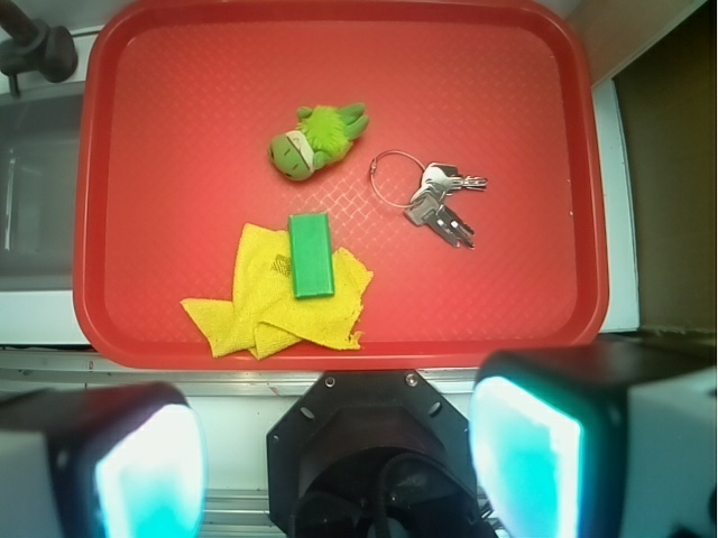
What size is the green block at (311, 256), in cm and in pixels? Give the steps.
Physical size ≈ 5.9 cm
Edges: (308, 214), (314, 297)
Size in pixels = √((314 - 308)² + (297 - 214)²) = 83 px
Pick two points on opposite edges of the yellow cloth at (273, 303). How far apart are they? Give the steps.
Physical size ≈ 9.2 cm
Edges: (263, 357), (288, 233)
Size in pixels = √((288 - 263)² + (357 - 233)²) = 126 px
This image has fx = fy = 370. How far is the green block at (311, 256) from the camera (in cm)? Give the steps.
Depth = focal length · physical size / size in pixels = 370 · 5.9 / 83 = 26.3 cm
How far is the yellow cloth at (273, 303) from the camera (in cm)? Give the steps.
Depth = focal length · physical size / size in pixels = 370 · 9.2 / 126 = 27.0 cm
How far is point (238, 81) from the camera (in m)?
0.291
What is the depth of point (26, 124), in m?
0.290
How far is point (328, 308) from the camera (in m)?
0.267
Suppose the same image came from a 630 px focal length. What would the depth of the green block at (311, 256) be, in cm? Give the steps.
Depth = focal length · physical size / size in pixels = 630 · 5.9 / 83 = 44.8 cm
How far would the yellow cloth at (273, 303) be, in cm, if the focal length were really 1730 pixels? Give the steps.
Depth = focal length · physical size / size in pixels = 1730 · 9.2 / 126 = 126.3 cm
